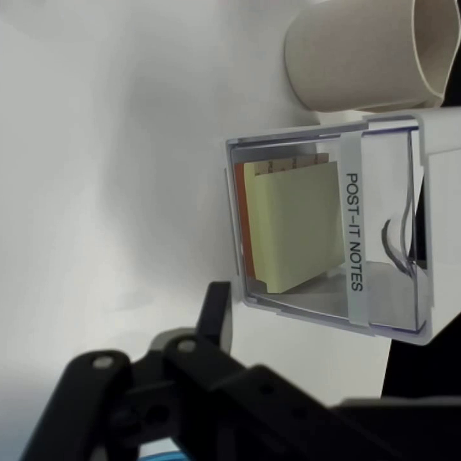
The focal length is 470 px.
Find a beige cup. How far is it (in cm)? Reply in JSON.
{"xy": [369, 47], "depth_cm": 29.5}
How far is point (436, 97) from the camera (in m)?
0.307
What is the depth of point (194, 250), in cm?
29.5
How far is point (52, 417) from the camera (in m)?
0.090
